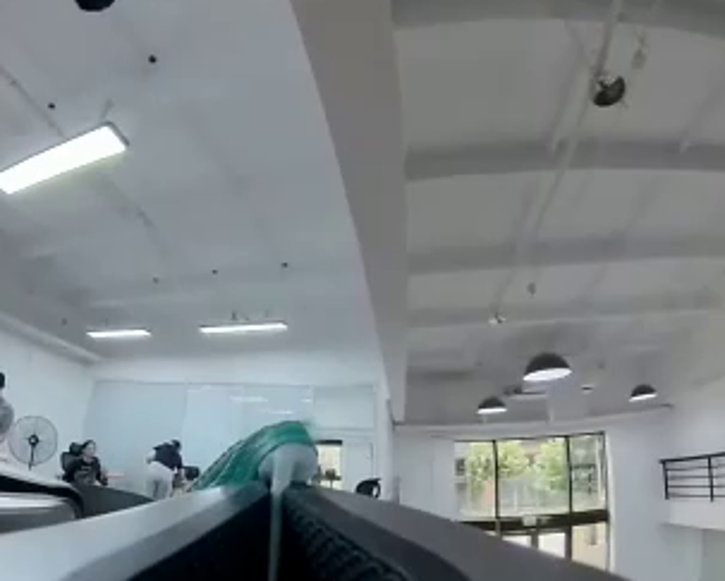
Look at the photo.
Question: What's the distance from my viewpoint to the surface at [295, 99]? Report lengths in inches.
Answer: 101.7

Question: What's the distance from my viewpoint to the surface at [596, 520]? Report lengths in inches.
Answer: 241.3

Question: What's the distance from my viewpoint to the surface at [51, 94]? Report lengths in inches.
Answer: 81.2

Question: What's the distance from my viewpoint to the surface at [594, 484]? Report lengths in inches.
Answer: 252.2

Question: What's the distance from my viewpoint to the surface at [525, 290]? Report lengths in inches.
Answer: 205.7

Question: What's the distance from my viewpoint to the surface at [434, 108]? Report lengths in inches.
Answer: 109.0

